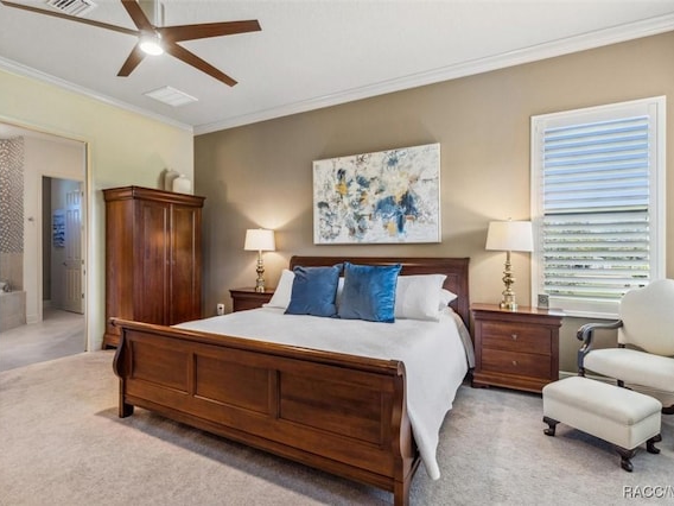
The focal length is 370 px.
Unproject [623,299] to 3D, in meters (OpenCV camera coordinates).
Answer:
(2.19, 0.36, 2.87)

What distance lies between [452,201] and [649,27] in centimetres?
197

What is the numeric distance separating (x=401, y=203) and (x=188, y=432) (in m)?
2.83

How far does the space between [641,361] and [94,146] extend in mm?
5612

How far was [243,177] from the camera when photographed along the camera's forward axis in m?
5.14

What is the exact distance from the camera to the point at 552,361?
2994 mm

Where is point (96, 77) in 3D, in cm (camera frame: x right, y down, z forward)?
(-256, -186, 391)

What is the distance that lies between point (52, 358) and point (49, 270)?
166 inches

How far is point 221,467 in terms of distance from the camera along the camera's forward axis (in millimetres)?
2068

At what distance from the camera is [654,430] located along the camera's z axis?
220 centimetres

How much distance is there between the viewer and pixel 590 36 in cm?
313

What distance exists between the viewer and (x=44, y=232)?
23.7ft

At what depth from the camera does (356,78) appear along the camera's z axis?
3927 millimetres

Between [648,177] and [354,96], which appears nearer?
[648,177]

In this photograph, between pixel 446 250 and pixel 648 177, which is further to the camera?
pixel 446 250

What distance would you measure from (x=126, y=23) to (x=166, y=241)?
244 cm

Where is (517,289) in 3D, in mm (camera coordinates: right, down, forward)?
(1682, 336, 3479)

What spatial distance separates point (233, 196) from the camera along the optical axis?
525 cm

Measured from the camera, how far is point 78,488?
1869 mm

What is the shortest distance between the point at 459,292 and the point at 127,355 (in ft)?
9.53

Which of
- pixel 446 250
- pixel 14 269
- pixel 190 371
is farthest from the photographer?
pixel 14 269

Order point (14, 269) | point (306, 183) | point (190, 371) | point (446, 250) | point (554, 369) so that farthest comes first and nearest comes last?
point (14, 269) → point (306, 183) → point (446, 250) → point (554, 369) → point (190, 371)

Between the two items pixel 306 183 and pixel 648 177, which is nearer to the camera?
pixel 648 177
